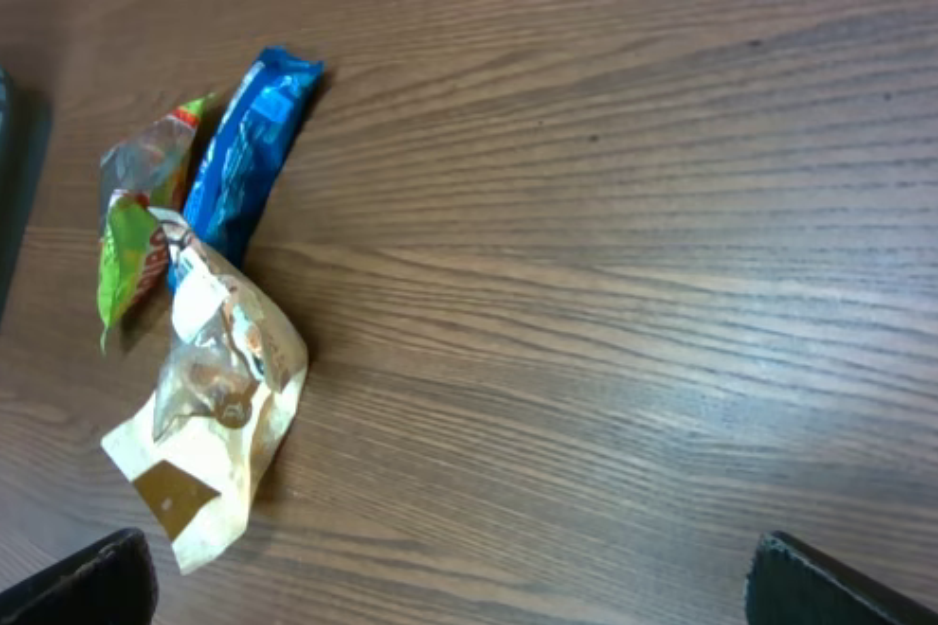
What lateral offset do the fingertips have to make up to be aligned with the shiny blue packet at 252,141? 13.3 centimetres to the left
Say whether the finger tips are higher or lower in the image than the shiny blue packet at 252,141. Lower
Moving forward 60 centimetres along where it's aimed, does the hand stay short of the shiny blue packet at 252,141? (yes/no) No
